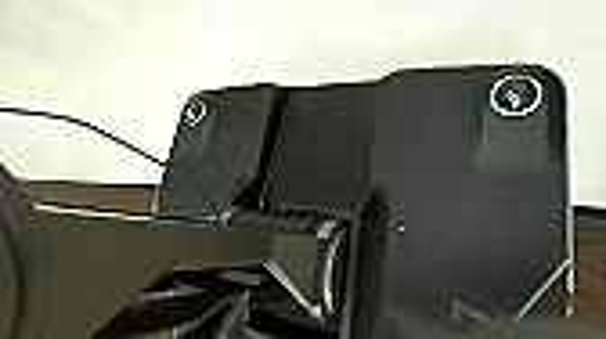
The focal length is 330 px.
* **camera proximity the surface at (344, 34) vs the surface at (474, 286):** The surface at (474, 286).
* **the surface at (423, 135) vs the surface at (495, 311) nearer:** The surface at (495, 311).
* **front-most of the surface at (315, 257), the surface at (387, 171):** The surface at (315, 257).
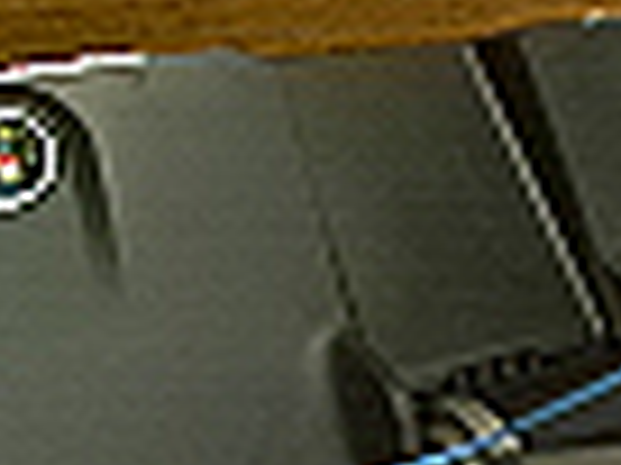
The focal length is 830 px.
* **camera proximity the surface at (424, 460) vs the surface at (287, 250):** The surface at (424, 460).
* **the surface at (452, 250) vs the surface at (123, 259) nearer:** The surface at (123, 259).
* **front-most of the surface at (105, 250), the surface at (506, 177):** The surface at (105, 250).
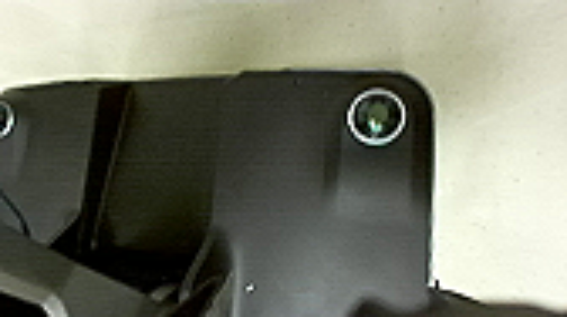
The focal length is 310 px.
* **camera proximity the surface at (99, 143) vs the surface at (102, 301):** The surface at (102, 301).
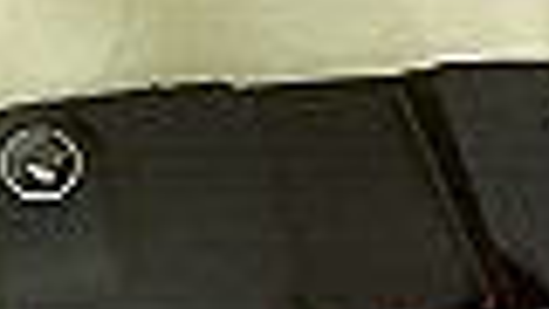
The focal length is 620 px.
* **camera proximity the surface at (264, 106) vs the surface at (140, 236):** The surface at (140, 236).
